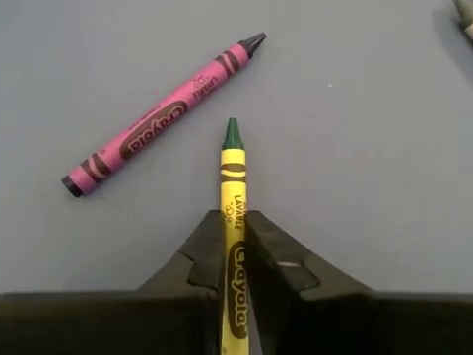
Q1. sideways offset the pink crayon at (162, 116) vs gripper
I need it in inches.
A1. 1.0 inches to the left

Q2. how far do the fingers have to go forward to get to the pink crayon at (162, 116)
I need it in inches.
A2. 0.5 inches

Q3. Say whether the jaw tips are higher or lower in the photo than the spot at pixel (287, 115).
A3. lower

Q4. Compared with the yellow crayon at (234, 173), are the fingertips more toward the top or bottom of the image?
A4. bottom

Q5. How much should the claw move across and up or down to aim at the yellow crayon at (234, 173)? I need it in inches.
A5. 0.1 inches to the left, 0.8 inches up

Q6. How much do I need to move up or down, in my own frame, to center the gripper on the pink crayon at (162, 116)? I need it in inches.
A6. 1.4 inches up

